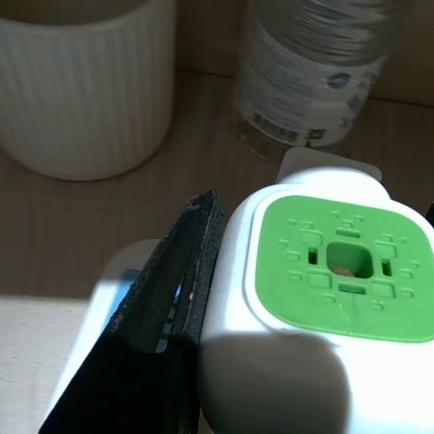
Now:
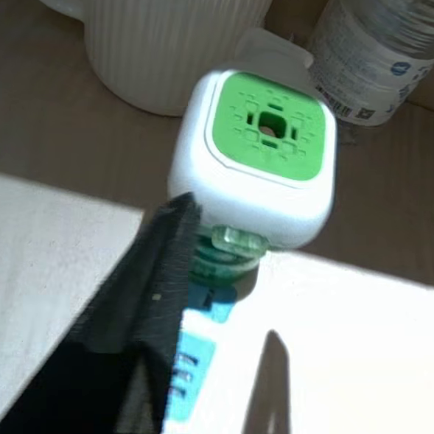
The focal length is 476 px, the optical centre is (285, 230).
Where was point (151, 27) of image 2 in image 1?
[33, 95]
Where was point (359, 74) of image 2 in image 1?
[294, 94]
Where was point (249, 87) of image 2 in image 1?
moved
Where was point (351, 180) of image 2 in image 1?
hidden
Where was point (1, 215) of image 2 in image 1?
out of view
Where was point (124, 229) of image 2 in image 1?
[53, 325]
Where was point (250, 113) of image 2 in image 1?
moved
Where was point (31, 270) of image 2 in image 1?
out of view
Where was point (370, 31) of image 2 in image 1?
[292, 45]
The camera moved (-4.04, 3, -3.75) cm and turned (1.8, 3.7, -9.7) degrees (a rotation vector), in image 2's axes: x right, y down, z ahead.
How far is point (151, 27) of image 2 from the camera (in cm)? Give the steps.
Same point in image 1: (33, 95)
Lens distortion: small
Without the rotation = (33, 95) rotated by (-1.8, -3.7, 9.7) degrees = (21, 62)
Disparity in x = 21 - 151 = -130 px
Pixels from centre = 21 - 285 = -264 px
Depth = (focal length × move right - pixels from centre × move ahead) / disparity = (476 × (-4.04) - (-264) × (-3.75)) / (-130) = (-1923.04 - 990) / (-130) = -2913.04 / (-130) = 22.4 cm
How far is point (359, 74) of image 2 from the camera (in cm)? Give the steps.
Same point in image 1: (294, 94)
Lens distortion: small
Without the rotation = (294, 94) rotated by (-1.8, -3.7, 9.7) degrees = (285, 111)
Disparity in x = 285 - 359 = -74 px
Pixels from centre = 285 - 285 = 0 px
Depth = (focal length × move right - pixels from centre × move ahead) / disparity = (476 × (-4.04) - 0 × (-3.75)) / (-74) = (-1923.04 - 0) / (-74) = -1923.04 / (-74) = 26.0 cm
